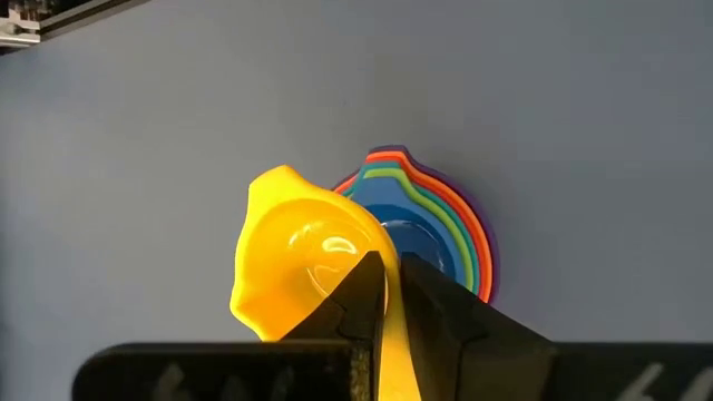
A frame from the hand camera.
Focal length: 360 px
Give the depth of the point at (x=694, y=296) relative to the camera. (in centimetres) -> 15.3
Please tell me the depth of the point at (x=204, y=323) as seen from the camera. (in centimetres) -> 26.6
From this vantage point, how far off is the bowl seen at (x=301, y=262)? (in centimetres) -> 12.6
